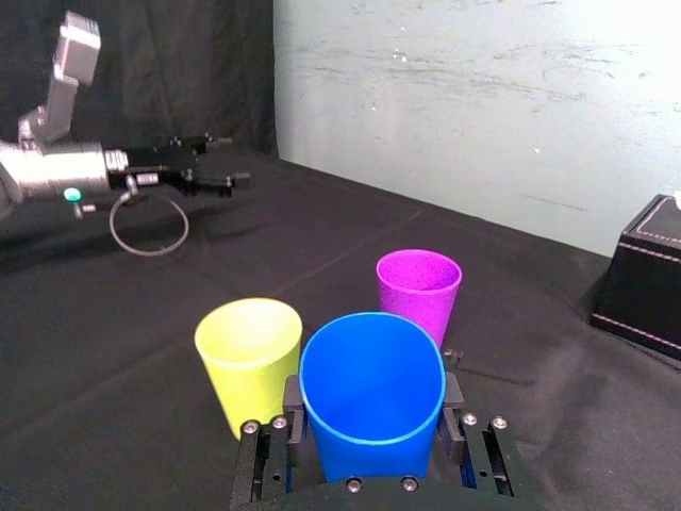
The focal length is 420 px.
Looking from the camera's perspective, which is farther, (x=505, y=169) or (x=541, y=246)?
(x=505, y=169)

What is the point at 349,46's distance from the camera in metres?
0.99

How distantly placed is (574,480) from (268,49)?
1054mm

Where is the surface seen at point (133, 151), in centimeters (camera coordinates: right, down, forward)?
(-23.7, -12.4, 46.7)

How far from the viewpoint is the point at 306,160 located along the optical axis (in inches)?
49.18

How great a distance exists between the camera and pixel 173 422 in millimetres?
295

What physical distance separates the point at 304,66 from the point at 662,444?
1.11 meters

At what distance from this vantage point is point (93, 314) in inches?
16.00

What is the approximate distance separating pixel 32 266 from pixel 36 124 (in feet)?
0.61

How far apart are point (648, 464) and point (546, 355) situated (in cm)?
10.4

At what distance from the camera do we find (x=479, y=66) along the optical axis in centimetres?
79.0

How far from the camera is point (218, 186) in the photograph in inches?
18.69

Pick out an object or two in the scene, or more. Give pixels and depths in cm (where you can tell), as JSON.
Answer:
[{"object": "purple cup", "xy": [417, 293], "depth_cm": 28.9}, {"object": "yellow-green cup", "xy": [247, 357]}, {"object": "blue cup", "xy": [371, 409], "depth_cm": 20.2}]

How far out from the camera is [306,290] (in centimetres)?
44.3

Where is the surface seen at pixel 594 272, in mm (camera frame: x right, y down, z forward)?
(281, 11, 468)

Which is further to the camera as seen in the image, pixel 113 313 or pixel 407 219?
pixel 407 219

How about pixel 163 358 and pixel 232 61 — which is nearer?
pixel 163 358

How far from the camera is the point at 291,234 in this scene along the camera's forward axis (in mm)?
561
